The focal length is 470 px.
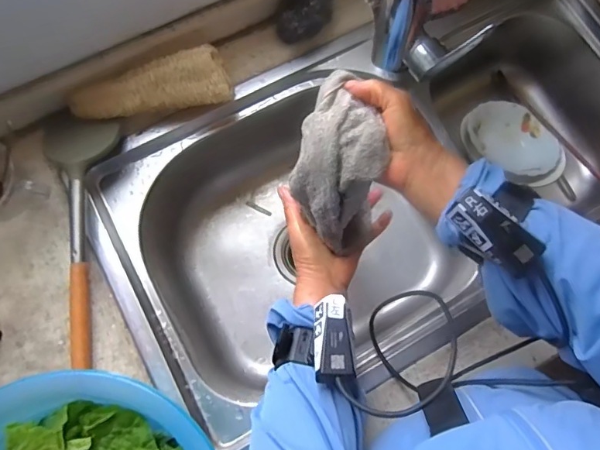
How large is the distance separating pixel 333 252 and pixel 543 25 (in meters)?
0.525

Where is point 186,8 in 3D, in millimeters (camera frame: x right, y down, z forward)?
(-201, -390, 853)

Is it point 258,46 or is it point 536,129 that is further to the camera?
point 536,129

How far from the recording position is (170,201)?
0.747m

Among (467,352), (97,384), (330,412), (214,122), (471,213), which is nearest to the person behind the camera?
(471,213)

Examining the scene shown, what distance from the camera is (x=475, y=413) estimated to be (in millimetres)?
379

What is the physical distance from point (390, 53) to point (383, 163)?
3.64 inches

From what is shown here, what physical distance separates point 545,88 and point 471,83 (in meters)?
0.134

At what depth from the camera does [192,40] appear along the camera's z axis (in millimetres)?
596

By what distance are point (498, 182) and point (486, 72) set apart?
0.536 meters

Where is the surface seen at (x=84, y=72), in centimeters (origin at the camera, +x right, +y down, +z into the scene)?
(-25.9, -18.5, 58.6)

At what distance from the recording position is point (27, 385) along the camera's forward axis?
1.521ft

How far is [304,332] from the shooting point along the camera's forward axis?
0.442 metres

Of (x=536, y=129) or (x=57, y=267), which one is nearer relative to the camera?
(x=57, y=267)

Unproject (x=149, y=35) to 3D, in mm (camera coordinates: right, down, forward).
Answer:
(-186, -238, 599)

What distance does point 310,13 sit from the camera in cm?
60.8

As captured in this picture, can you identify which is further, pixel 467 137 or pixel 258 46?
pixel 467 137

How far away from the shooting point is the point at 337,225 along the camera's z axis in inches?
18.16

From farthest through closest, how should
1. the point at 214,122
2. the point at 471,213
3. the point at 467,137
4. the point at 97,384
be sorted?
the point at 467,137
the point at 214,122
the point at 97,384
the point at 471,213

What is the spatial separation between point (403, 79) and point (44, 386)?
1.788ft

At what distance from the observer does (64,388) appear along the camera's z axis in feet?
1.528

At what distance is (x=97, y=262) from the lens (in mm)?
583

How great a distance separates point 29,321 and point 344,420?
1.287ft
